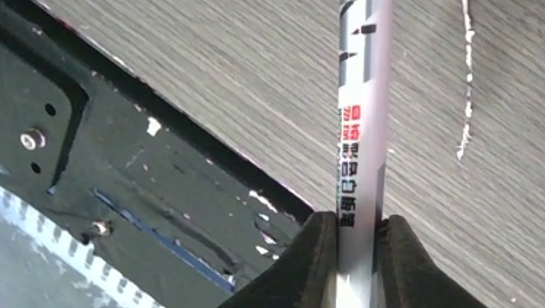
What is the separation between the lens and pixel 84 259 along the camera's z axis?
0.354m

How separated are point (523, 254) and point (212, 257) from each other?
146 mm

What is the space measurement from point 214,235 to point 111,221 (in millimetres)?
57

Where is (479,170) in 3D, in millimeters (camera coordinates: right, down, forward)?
(74, 6, 216)

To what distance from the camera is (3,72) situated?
0.987ft

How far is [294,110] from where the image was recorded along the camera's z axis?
243mm

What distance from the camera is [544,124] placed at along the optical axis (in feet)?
0.644

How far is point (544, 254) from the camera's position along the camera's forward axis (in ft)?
0.718

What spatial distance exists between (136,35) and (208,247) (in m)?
0.103

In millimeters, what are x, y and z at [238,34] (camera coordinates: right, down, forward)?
(-12, -45, 239)

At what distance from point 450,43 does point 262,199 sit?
0.366 ft

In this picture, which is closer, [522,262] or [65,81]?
[522,262]

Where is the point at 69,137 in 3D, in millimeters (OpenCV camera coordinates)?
(-91, -7, 306)

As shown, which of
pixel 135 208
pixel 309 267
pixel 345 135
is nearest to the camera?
pixel 309 267

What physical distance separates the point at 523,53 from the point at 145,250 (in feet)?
0.689

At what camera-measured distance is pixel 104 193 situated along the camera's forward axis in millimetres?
319

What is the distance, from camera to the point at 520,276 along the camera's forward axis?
0.750 feet

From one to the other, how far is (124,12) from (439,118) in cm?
13.2

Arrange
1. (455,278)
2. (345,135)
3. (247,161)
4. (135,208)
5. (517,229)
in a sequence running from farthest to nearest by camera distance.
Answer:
(135,208) > (247,161) > (455,278) > (517,229) > (345,135)

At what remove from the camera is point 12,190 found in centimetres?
35.0

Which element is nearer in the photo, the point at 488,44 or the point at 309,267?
the point at 309,267

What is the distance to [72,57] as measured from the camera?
0.936ft

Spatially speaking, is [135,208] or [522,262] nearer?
[522,262]
